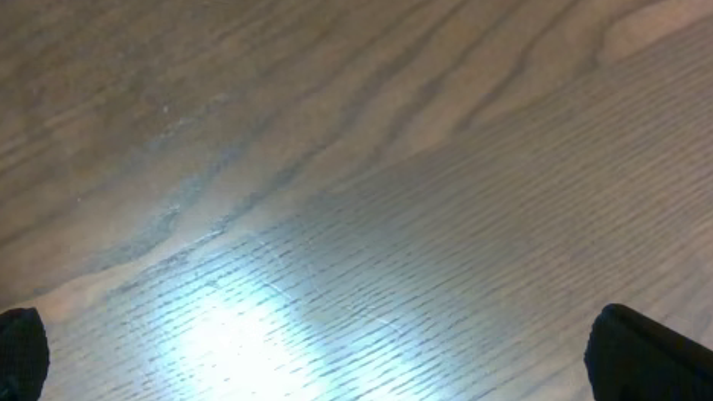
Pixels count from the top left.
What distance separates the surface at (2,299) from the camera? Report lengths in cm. Roughly 23.3 centimetres from the viewpoint.
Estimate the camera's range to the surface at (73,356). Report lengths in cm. About 24.7 centimetres from the camera.
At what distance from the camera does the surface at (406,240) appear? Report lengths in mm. Looks like 257 millimetres.
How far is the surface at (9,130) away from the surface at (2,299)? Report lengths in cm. Straight line: 8.5 centimetres.
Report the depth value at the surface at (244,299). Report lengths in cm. I'd estimate 25.3 centimetres.
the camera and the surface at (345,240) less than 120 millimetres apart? No
